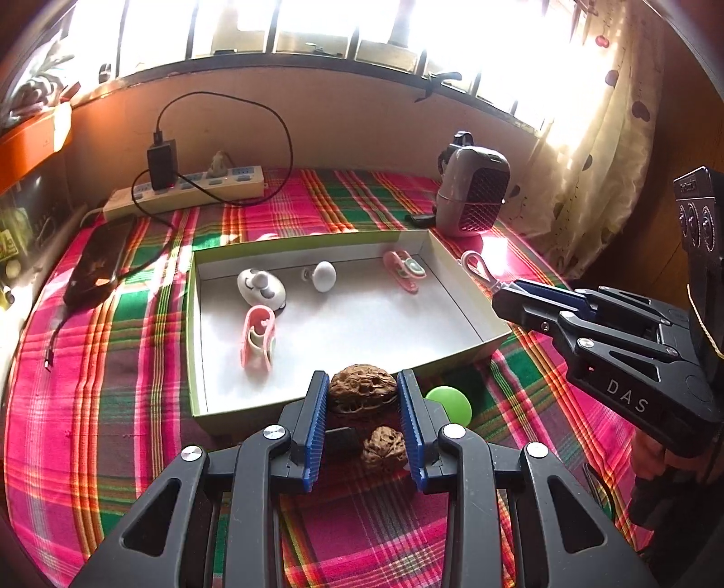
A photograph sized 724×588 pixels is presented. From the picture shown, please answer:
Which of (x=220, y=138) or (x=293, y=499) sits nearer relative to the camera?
(x=293, y=499)

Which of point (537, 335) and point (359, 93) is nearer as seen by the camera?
point (537, 335)

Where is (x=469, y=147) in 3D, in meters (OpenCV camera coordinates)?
(0.137, -0.204, 0.294)

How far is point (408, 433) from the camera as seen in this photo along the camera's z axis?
0.291 ft

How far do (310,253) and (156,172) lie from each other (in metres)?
0.274

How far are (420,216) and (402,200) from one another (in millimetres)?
73

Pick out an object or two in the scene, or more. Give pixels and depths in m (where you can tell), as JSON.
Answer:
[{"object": "brown walnut", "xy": [363, 385], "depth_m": 0.108}, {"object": "white egg-shaped toy", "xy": [261, 288], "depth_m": 0.208}, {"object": "curtain", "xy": [597, 149]}, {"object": "shallow green-sided box", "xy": [302, 343], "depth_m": 0.206}, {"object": "green disc", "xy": [450, 402]}, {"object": "white ball", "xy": [324, 276], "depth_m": 0.232}]

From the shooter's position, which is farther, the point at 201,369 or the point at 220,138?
the point at 220,138

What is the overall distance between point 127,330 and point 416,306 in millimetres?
264

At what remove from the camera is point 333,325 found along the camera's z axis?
0.737ft

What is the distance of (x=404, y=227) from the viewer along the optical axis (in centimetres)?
36.8

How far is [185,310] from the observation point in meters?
0.202

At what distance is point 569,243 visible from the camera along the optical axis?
0.638 metres

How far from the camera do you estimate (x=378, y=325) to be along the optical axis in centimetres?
23.4

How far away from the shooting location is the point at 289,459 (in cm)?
7.1

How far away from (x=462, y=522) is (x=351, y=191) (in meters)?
0.445

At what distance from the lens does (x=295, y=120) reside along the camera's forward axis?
1.292 feet

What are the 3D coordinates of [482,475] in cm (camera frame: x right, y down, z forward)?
(3.1, 4.3, 5.8)
